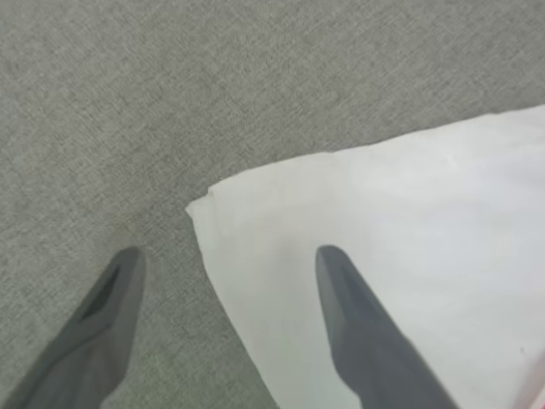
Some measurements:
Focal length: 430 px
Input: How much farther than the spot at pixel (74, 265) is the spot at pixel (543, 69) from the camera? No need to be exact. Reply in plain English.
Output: The extra depth of the spot at pixel (543, 69) over the spot at pixel (74, 265) is 2 centimetres.
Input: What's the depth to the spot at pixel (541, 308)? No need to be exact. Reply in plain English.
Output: The distance from the camera to the spot at pixel (541, 308) is 15 centimetres.
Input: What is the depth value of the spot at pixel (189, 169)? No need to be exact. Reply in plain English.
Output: The spot at pixel (189, 169) has a depth from the camera of 15 centimetres.
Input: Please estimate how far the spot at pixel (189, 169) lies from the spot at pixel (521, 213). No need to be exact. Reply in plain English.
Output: The distance from the spot at pixel (189, 169) to the spot at pixel (521, 213) is 12 centimetres.
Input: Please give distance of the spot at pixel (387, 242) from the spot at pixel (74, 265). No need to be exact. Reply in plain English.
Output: The estimated distance from the spot at pixel (74, 265) to the spot at pixel (387, 242) is 11 centimetres.
